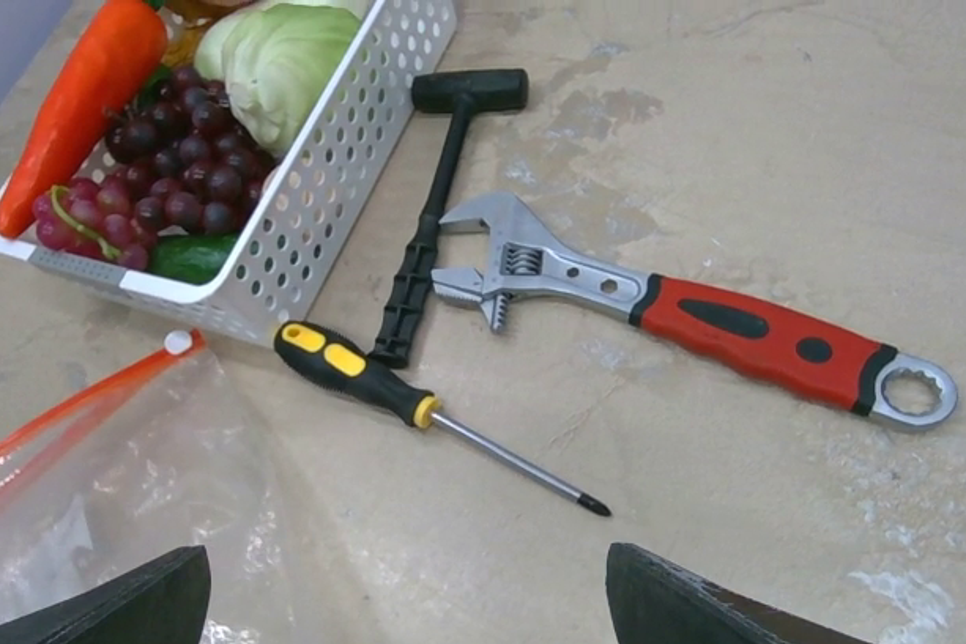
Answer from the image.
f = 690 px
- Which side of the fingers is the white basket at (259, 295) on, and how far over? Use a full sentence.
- I need to move sideways to line up with the white basket at (259, 295), and the move is 76 millimetres left.
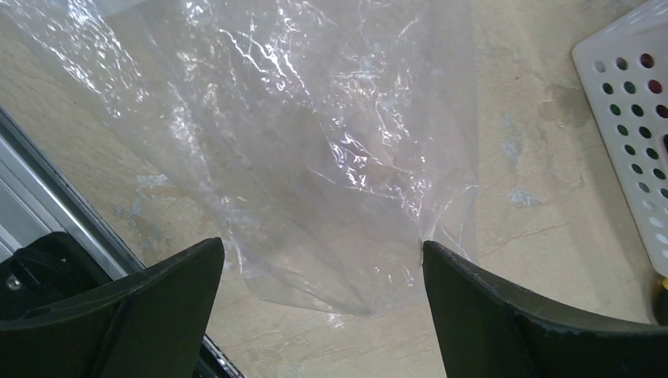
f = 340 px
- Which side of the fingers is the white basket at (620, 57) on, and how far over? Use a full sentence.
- I need to move sideways to line up with the white basket at (620, 57), and the move is 166 millimetres right.
